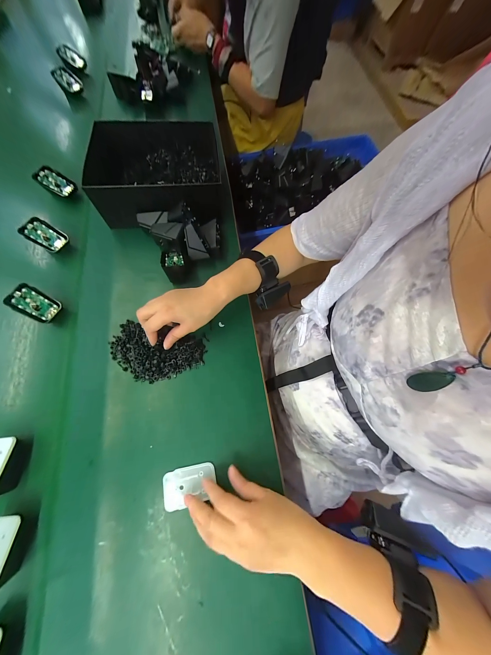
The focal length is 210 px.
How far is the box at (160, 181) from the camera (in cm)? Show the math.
Endpoints: (82, 174), (220, 175)
Real span: about 28.9 cm
Span in the image = sqrt((220 - 82)^2 + (175 - 174)^2) = 138 px
Distance from the camera = focal length * real span / span in the image = 210 * 28.9 / 138 = 44.0 cm
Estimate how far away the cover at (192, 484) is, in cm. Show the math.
Endpoints: (163, 493), (216, 482)
Real span: about 7.4 cm
Span in the image = sqrt((216 - 163)^2 + (493 - 482)^2) = 54 px
Distance from the camera = focal length * real span / span in the image = 210 * 7.4 / 54 = 28.8 cm
